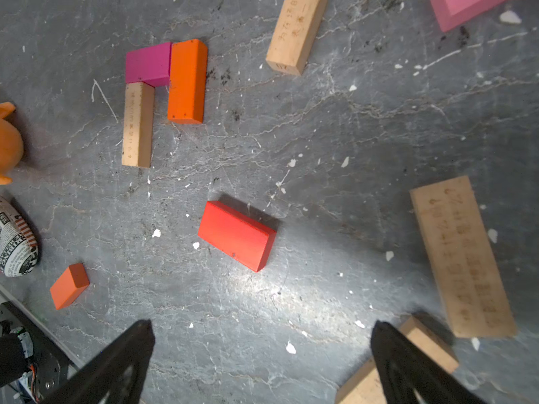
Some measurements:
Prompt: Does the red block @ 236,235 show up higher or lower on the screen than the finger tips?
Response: higher

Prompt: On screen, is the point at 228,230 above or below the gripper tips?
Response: above

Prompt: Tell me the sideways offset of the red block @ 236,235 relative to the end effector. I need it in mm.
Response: 24 millimeters to the left

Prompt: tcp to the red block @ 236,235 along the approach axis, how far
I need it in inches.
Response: 3.2 inches

